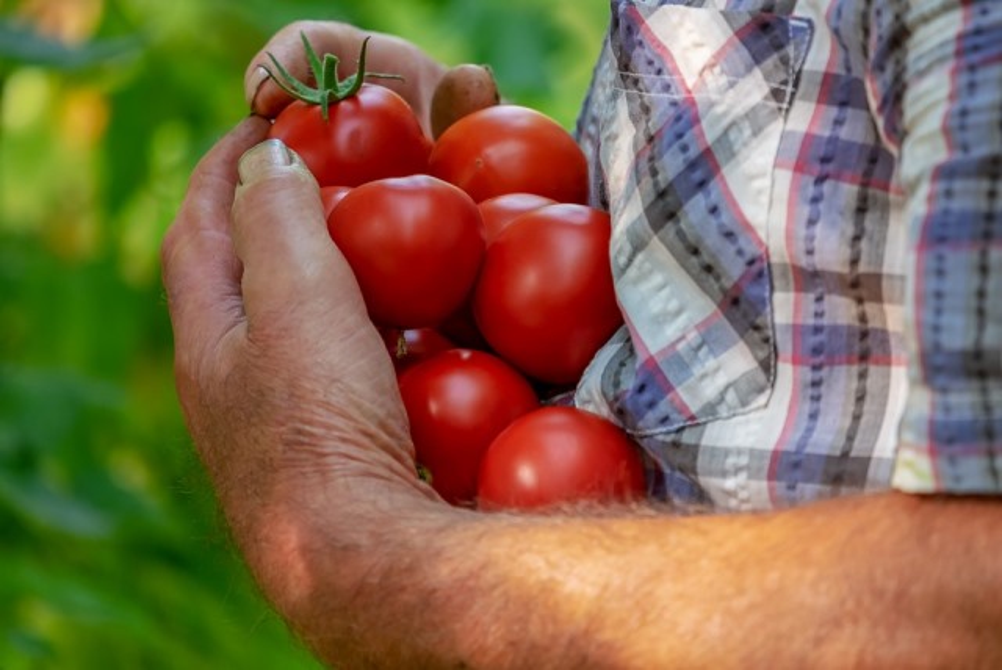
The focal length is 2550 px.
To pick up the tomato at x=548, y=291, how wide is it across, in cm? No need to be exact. approximately 5 cm
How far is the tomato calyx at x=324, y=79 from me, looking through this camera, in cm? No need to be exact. approximately 84 cm
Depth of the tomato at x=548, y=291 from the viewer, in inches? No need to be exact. approximately 31 in
